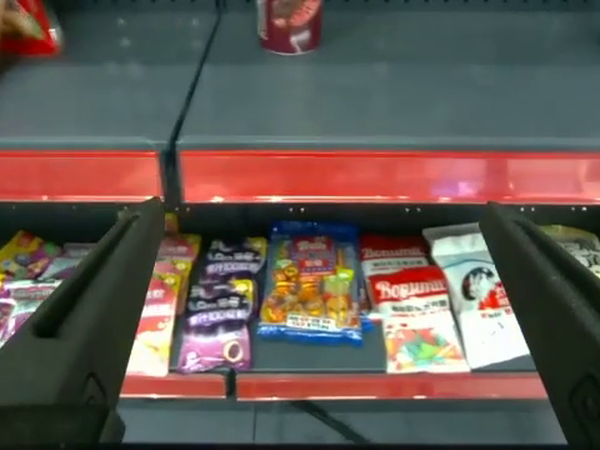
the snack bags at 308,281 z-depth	26.9 in.
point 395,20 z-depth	19.7 in.
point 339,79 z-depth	15.4 in.
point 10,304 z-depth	26.1 in.
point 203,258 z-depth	29.2 in.
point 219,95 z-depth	14.5 in.
